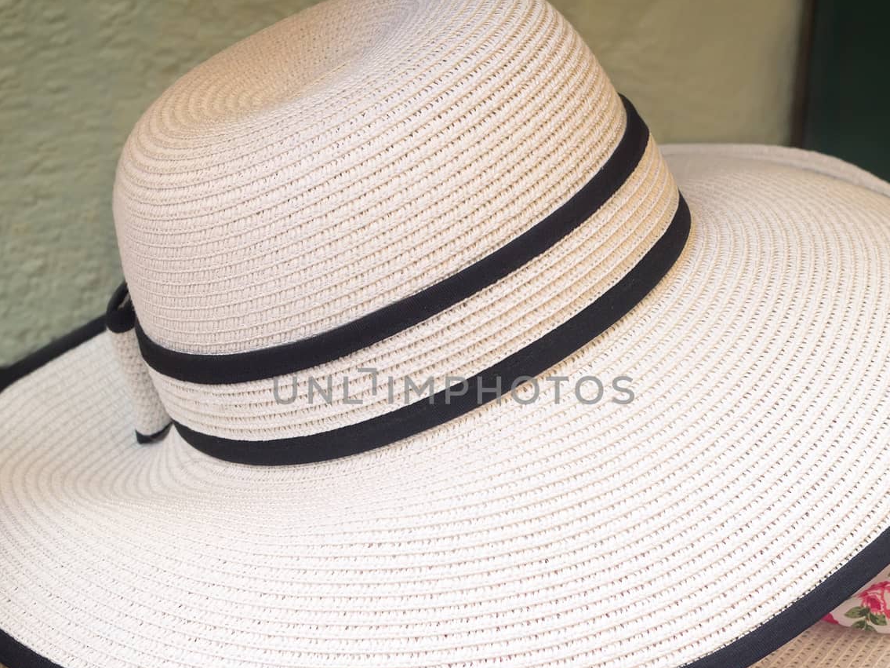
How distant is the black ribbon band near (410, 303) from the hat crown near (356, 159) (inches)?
The distance is about 2.1 in.
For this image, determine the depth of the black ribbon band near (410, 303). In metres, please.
Roughly 0.458 m.
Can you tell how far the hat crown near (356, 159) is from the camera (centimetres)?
About 44.7 cm from the camera.
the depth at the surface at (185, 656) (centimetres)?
That's 44.9 cm.
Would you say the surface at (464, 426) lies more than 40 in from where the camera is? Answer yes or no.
no
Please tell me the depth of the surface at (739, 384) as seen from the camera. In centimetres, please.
Roughly 46.4 cm from the viewpoint.
